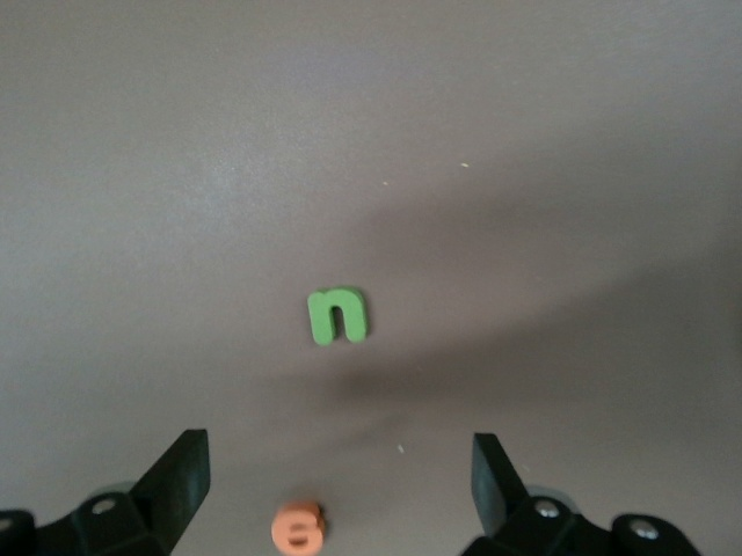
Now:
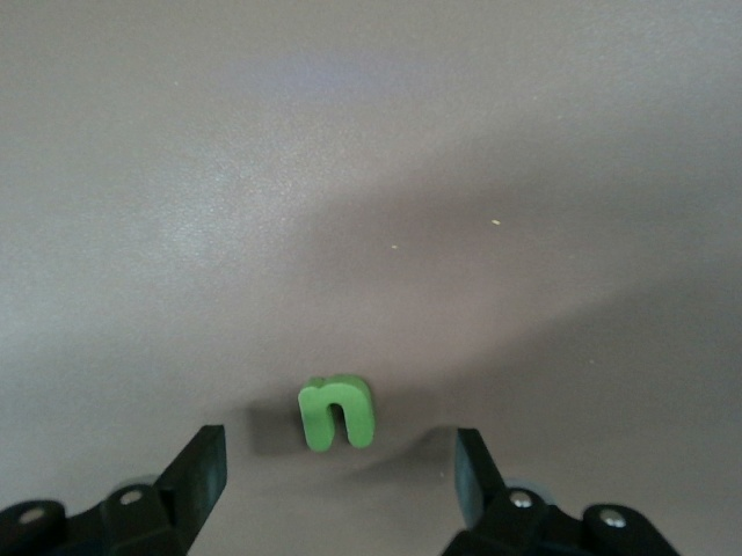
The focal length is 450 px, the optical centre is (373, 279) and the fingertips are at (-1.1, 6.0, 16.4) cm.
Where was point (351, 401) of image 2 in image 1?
[349, 304]
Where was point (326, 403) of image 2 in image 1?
[329, 306]
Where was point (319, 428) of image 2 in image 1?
[323, 326]
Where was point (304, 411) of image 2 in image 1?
[312, 312]
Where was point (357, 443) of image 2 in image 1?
[353, 337]
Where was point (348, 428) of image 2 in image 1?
[345, 326]
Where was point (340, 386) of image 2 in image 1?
[340, 292]
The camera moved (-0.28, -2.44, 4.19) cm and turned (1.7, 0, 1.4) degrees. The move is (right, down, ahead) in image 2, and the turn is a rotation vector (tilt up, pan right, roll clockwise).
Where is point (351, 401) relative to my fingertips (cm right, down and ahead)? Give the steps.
Same point in image 1: (349, 304)
Lens distortion: small
With the camera's turn undone = (349, 304) rotated by (-1.7, 0, -1.4) degrees = (350, 318)
Shift in y = 318 - 401 = -83 px
Pixels from centre = 318 - 279 = 39 px
Depth = (focal length · move down - pixels from centre · move ahead) / shift = (450 · (-2.44) - 39 · 4.19) / (-83) = (-1098 - 163.41) / (-83) = -1261.41 / (-83) = 15.2 cm
Right of the camera = (x - centre x) · depth / focal length = (351 - 373) · 15.2 / 450 = -0.7 cm
Down from the camera = (y - centre y) · depth / focal length = (401 - 279) · 15.2 / 450 = 4.1 cm
Offset = (right, down, depth) - fingertips = (-0.7, 4.1, 15.2) - (-1.1, 6.0, 16.4) = (0.4, -1.9, -1.2) cm
Would the fingertips close on that exact spot? no
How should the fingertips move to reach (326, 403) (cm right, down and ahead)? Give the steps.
Same point in image 1: (329, 306)
Lens distortion: small
With the camera's turn undone = (329, 306) rotated by (-1.7, 0, -1.4) degrees = (330, 320)
Shift in y = 320 - 403 = -83 px
Pixels from centre = 320 - 279 = 41 px
Depth = (focal length · move down - pixels from centre · move ahead) / shift = (450 · (-2.44) - 41 · 4.19) / (-83) = (-1098 - 171.79) / (-83) = -1269.79 / (-83) = 15.3 cm
Right of the camera = (x - centre x) · depth / focal length = (326 - 373) · 15.3 / 450 = -1.6 cm
Down from the camera = (y - centre y) · depth / focal length = (403 - 279) · 15.3 / 450 = 4.2 cm
Offset = (right, down, depth) - fingertips = (-1.6, 4.2, 15.3) - (-1.1, 6.0, 16.4) = (-0.5, -1.8, -1.1) cm
Would the fingertips close on that exact spot? no
